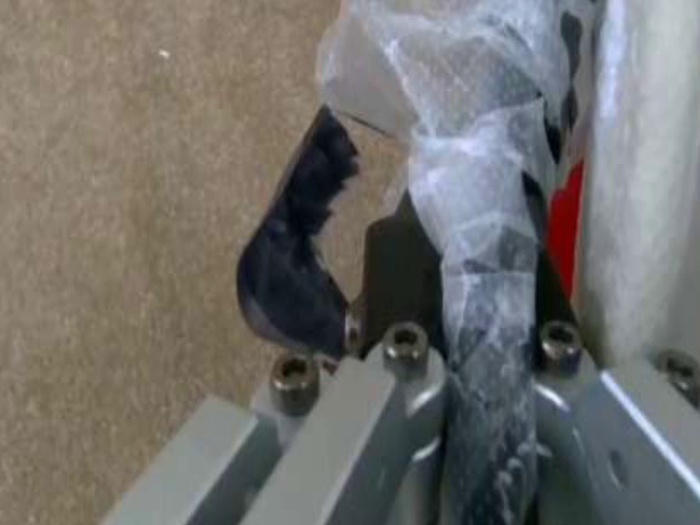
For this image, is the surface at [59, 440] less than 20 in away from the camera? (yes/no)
yes
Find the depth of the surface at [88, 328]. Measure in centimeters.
40.8 cm
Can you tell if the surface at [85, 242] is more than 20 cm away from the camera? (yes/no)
yes
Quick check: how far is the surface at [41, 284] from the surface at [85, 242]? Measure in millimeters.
36 mm
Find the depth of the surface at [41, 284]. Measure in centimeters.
41.3 cm
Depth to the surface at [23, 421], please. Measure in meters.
0.389 m
